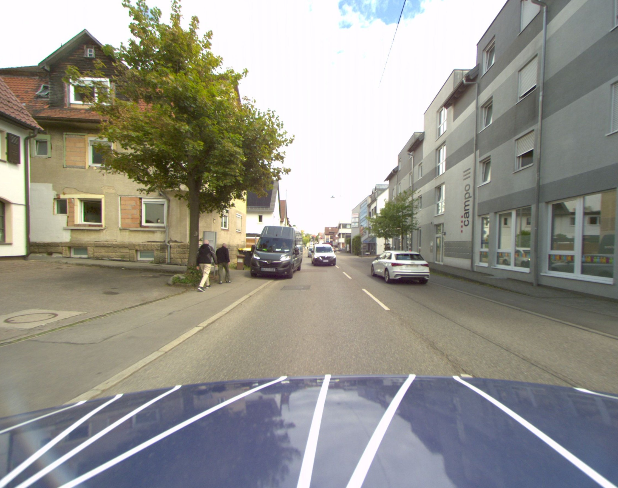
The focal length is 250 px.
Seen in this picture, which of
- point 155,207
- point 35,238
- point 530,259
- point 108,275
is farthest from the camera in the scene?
point 155,207

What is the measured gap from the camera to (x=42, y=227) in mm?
14790

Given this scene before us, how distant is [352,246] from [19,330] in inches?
1962

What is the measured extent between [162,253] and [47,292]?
7.09 m

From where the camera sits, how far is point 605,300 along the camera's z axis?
20.5 feet

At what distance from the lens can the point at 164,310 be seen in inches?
261

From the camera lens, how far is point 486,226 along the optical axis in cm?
1255

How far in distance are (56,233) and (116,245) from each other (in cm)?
321

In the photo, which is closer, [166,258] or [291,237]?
[291,237]

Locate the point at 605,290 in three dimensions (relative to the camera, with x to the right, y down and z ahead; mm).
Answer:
(8264, 1301, 6241)

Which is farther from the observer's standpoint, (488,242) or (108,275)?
(488,242)

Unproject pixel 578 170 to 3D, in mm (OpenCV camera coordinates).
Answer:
(8388, -2268, 7128)

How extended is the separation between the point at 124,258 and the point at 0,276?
5.61 metres

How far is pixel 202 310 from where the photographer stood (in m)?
6.76

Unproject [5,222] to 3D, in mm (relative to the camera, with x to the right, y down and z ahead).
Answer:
(-12097, -861, 11096)

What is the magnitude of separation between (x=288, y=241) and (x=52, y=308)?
8359 mm

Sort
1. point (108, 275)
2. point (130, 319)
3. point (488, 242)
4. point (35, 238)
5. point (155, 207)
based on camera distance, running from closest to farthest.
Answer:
1. point (130, 319)
2. point (108, 275)
3. point (488, 242)
4. point (35, 238)
5. point (155, 207)

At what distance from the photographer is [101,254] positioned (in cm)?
1476

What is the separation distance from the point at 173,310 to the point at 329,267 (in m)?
13.7

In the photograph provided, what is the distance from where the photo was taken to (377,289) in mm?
9671

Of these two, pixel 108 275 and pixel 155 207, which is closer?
pixel 108 275

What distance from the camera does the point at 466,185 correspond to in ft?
45.3

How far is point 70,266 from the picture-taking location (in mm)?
11727
